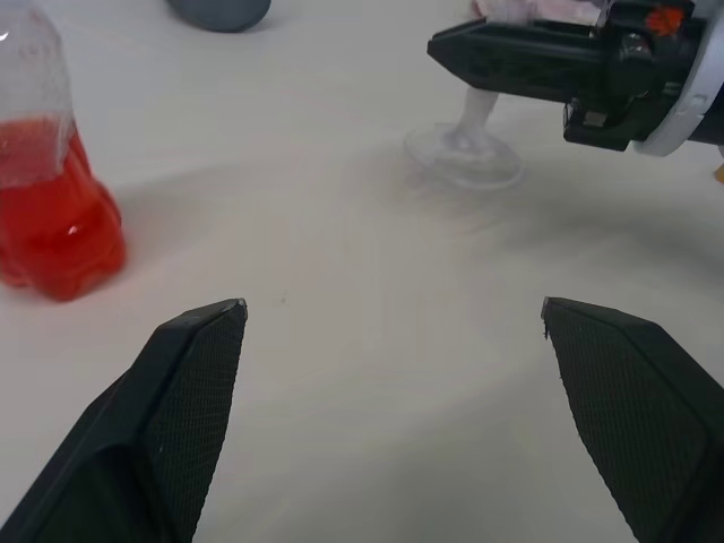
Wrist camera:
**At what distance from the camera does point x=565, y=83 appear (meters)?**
About 0.20 meters.

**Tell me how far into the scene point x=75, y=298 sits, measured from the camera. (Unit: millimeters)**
About 209 millimeters.

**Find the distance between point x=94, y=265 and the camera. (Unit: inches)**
About 8 inches.

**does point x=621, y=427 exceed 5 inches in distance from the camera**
Nope.

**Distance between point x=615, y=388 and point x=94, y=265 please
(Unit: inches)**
About 8 inches.

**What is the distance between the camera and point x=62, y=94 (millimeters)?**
About 167 millimeters.

